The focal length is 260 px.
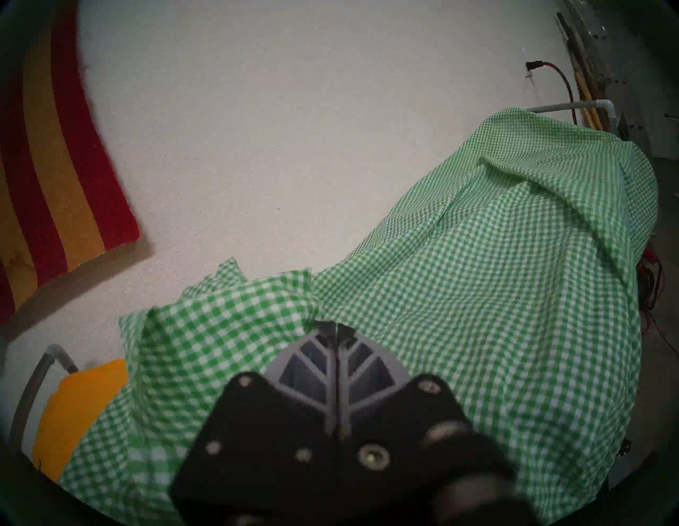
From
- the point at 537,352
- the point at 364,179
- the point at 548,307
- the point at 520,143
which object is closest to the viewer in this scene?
the point at 537,352

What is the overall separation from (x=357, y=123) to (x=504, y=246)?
0.315 metres

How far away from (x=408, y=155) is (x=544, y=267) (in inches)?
14.63

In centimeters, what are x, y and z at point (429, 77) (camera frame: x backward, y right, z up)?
(-48.2, 18.9, 37.7)

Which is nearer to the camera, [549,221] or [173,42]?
[549,221]

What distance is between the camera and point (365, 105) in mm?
417

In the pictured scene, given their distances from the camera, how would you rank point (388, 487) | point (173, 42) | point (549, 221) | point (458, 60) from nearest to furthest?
point (388, 487) < point (549, 221) < point (173, 42) < point (458, 60)

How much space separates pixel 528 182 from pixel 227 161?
0.360 m

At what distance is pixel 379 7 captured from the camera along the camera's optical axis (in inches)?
15.75

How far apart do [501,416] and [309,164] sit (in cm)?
37.4

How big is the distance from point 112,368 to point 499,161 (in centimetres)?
52.9

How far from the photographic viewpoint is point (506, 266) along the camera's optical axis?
0.199m

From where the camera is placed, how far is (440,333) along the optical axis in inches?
6.70

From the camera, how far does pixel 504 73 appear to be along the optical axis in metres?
0.621

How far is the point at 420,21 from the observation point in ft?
1.481

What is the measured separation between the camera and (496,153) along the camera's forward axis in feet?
1.626

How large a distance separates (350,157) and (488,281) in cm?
30.6

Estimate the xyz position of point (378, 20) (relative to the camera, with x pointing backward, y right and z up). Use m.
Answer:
(-0.404, 0.074, 0.442)

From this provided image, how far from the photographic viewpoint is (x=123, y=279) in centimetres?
28.3

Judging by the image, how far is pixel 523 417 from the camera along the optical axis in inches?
4.13

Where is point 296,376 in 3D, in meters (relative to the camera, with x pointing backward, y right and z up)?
(-0.095, -0.015, -0.043)

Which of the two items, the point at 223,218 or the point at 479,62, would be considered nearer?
the point at 223,218

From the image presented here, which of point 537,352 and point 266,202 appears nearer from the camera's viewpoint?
point 537,352
